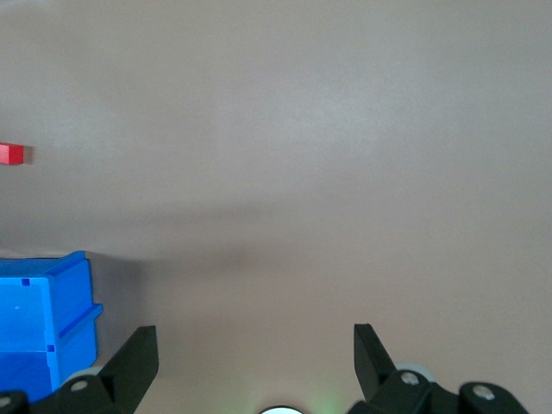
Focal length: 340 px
- pixel 449,378 camera range: 71.0 centimetres.
- pixel 540,179 camera distance: 63.8 centimetres.
- the red cube @ 10,154 depth: 61.9 centimetres.
- the red cube @ 10,154 → pixel 463,42 length: 86.2 centimetres.
- range to pixel 463,42: 60.1 centimetres.
